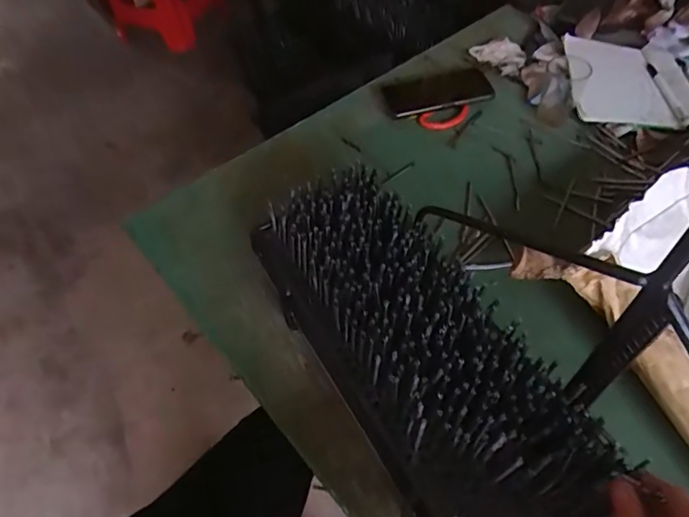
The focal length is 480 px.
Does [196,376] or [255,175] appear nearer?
[255,175]

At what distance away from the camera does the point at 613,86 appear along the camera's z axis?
0.717 metres

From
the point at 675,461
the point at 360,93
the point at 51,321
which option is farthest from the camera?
the point at 51,321

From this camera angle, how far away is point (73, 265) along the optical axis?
1399mm

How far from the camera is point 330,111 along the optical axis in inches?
29.20

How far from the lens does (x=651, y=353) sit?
1.406ft

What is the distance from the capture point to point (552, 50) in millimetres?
783

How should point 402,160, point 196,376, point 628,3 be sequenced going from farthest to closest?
point 196,376
point 628,3
point 402,160

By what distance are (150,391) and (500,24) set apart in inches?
43.22

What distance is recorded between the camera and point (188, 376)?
3.827 ft

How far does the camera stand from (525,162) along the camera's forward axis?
65.7 centimetres

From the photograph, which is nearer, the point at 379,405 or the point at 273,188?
the point at 379,405

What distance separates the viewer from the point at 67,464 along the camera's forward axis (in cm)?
107.9

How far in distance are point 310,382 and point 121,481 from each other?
795 mm

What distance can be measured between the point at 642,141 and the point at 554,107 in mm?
127

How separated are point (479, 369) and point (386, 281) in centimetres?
10.3

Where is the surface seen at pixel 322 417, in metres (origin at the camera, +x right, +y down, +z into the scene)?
(-0.021, 0.155, 0.465)

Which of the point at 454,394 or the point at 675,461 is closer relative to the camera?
the point at 454,394

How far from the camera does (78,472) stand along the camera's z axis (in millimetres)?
1067

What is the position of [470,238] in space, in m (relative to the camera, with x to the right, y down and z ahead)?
(0.152, -0.024, 0.579)

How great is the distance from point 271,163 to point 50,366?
923 millimetres

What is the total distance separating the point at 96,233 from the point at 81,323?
0.264 meters

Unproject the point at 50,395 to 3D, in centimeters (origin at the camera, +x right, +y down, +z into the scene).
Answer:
(-70.9, 33.1, 115.7)
